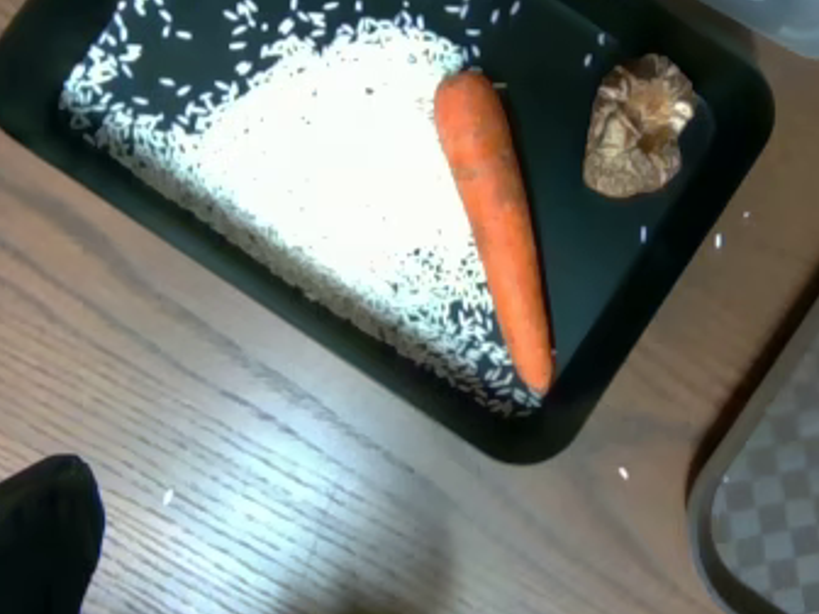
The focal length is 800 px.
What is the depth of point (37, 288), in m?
0.344
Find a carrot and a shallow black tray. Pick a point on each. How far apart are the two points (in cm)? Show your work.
Carrot: pixel (469, 115), depth ≈ 32.5 cm
Shallow black tray: pixel (610, 276), depth ≈ 34.6 cm
Difference in the image plane ≈ 9.1 cm
Depth difference = 34.6 − 32.5 = 2.1 cm
Distance = √(difference in the image plane² + depth difference²) = √(9.1² + 2.1²) = 9.3 cm
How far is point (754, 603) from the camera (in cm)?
34.3
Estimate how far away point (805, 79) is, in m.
0.356
